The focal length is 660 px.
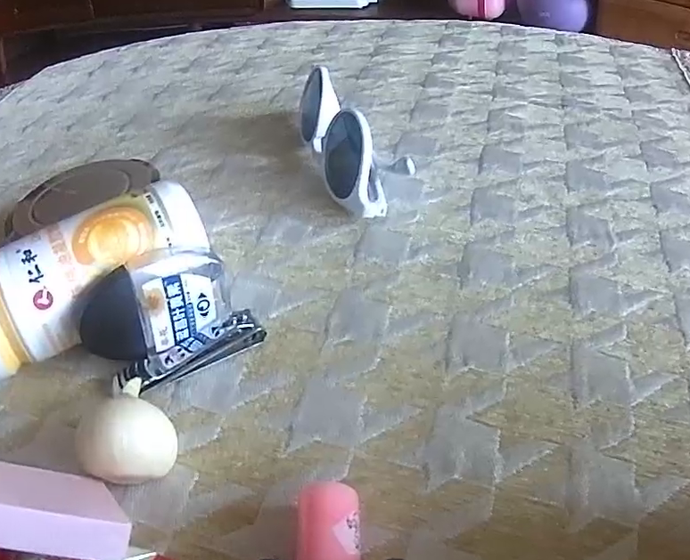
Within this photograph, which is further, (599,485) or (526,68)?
(526,68)

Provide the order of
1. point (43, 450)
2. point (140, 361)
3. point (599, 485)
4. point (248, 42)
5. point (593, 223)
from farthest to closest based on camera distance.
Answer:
point (248, 42) → point (593, 223) → point (140, 361) → point (43, 450) → point (599, 485)

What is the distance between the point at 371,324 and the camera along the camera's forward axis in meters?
0.236

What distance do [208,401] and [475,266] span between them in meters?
0.116

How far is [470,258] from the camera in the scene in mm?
264

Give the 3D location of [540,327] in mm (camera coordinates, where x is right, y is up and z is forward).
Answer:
(70, -15, 231)

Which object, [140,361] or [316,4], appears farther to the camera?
[316,4]

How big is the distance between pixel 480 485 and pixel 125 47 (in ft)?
1.575

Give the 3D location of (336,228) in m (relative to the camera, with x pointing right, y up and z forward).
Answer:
(-0.004, 0.022, 0.285)

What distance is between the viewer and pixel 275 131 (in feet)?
1.196

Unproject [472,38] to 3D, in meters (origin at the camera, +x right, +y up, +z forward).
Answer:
(0.095, 0.188, 0.480)

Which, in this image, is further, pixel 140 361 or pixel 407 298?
pixel 407 298

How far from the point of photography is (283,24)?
1.726ft

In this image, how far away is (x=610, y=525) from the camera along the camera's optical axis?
16.7cm

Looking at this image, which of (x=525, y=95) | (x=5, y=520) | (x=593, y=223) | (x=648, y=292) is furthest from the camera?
(x=525, y=95)

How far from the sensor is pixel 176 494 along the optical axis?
18.3cm

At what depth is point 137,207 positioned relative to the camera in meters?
0.227

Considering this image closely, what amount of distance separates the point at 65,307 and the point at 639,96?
1.202ft

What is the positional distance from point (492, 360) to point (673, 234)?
125mm

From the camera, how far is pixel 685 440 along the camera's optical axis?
0.188 meters

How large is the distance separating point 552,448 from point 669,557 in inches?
1.94

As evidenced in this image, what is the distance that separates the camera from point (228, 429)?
0.202 metres

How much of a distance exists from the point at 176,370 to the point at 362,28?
1.222ft
